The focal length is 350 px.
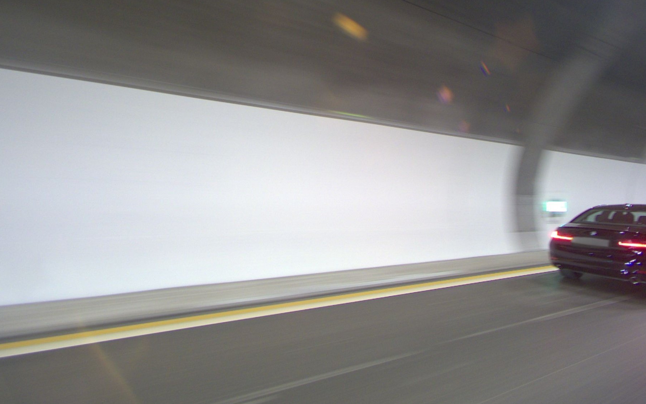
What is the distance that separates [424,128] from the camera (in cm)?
834

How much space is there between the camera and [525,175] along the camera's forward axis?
1067 centimetres

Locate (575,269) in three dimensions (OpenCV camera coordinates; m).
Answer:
(3.59, 0.92, 4.97)

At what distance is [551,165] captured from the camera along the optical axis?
36.8ft

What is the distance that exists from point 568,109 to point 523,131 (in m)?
1.74

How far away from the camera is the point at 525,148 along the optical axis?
10380 millimetres

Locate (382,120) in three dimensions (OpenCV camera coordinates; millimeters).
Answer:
(1310, -1704, 7676)

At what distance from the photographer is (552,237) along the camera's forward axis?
5.30 m

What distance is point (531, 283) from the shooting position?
5.91 m

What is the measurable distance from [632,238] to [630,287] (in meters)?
0.73

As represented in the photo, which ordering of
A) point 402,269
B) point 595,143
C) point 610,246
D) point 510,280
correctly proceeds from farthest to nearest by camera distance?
point 595,143 → point 402,269 → point 510,280 → point 610,246

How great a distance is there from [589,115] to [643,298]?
26.7ft

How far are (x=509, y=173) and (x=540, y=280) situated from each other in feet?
18.0

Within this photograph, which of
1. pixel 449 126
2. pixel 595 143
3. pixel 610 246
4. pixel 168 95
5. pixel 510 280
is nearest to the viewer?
pixel 610 246

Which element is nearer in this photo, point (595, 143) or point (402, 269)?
point (402, 269)

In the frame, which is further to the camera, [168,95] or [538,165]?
[538,165]

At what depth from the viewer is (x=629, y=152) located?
13.3 meters

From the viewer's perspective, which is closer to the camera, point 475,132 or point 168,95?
point 168,95

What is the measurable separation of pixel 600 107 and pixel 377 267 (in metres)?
9.32

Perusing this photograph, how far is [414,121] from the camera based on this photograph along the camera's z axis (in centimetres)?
810

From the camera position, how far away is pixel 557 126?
417 inches

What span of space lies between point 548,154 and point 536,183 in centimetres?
94

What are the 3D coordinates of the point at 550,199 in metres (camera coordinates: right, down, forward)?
(7.43, -0.09, 11.44)
